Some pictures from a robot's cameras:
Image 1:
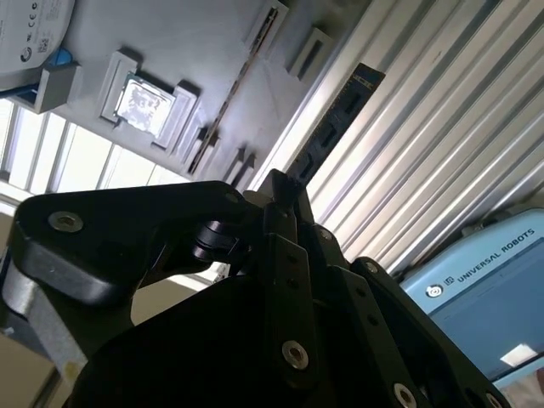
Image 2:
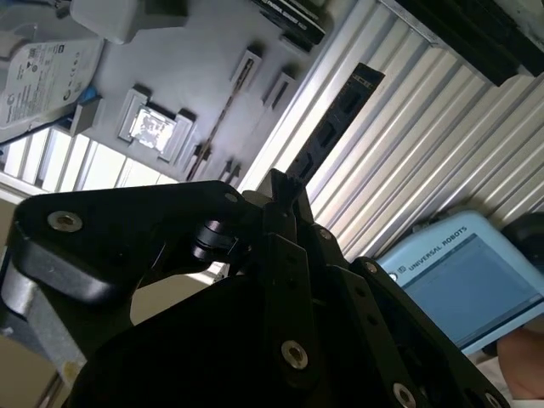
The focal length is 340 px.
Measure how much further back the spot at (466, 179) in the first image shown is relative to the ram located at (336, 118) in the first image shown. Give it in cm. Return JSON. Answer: {"value_cm": 18.3}
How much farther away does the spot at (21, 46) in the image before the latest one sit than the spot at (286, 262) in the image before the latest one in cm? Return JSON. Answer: {"value_cm": 10.7}
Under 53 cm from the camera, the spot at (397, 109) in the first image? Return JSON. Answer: {"value": true}
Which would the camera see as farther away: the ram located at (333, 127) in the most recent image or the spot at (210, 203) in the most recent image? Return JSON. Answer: {"value": "ram located at (333, 127) in the most recent image"}
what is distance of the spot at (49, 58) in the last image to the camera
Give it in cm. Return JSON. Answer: {"value_cm": 22.9}
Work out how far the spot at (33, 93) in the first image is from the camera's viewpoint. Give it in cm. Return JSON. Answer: {"value_cm": 23.1}
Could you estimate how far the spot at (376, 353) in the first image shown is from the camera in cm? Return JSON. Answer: {"value_cm": 6.8}
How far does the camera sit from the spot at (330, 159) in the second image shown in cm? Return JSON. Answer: {"value_cm": 36.4}
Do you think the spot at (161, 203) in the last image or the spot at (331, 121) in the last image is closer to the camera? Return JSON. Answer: {"value": "spot at (161, 203) in the last image"}
